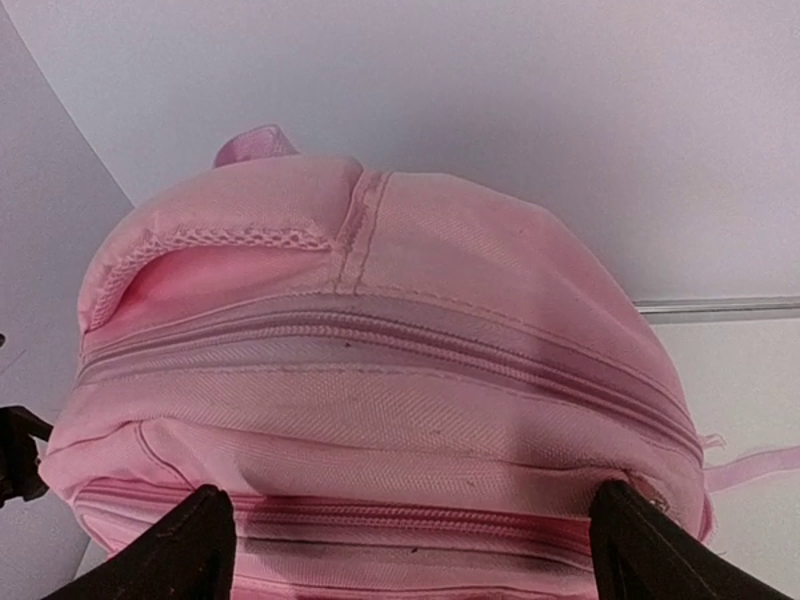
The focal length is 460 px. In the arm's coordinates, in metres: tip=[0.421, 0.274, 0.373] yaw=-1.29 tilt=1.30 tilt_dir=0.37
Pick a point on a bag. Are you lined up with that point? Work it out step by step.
Bag: pixel (407, 372)
Going straight down, the gripper lands at: (432, 515)
Error right in the picture ~ 0.000 m
Error up in the picture ~ 0.028 m
Picture right, in the arm's axes = (cos(yaw), sin(yaw)) = (cos(-1.29), sin(-1.29)) = (0.277, -0.961)
Picture up, in the arm's axes = (-sin(yaw), cos(yaw)) = (0.961, 0.277)
Move = error right * picture right + error up * picture up = 0.000 * (0.277, -0.961) + 0.028 * (0.961, 0.277) = (0.027, 0.008) m
Goal = tip + move = (0.421, 0.274) + (0.027, 0.008) = (0.448, 0.282) m
Distance to move = sqrt(0.027**2 + 0.008**2) = 0.028 m
Lined up (within 0.02 m)? 0.028 >= 0.02, so no
